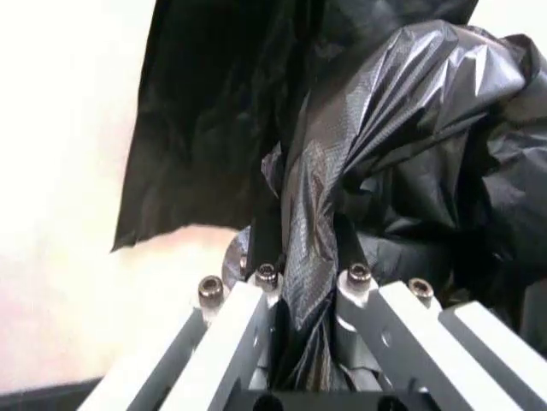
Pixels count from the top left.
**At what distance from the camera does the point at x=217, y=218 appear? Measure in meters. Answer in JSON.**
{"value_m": 0.378}

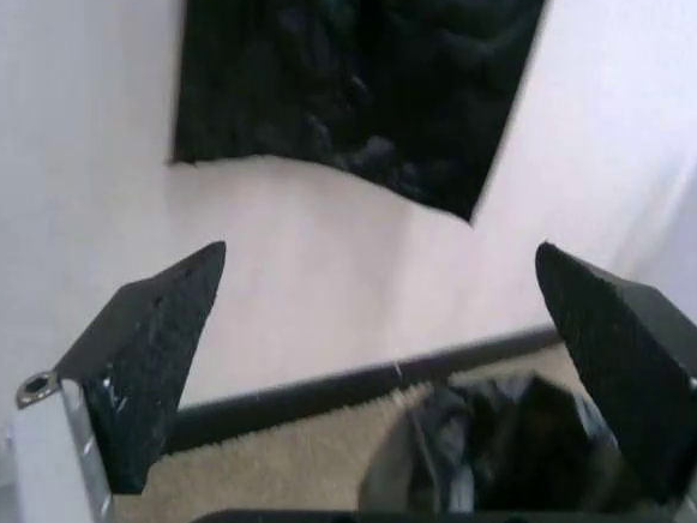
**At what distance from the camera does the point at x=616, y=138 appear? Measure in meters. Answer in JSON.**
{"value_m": 0.704}

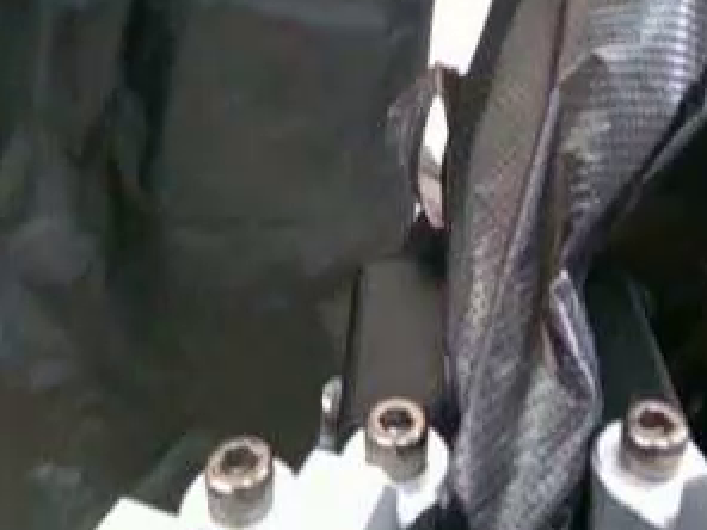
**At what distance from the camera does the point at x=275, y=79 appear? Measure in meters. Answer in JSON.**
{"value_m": 0.371}

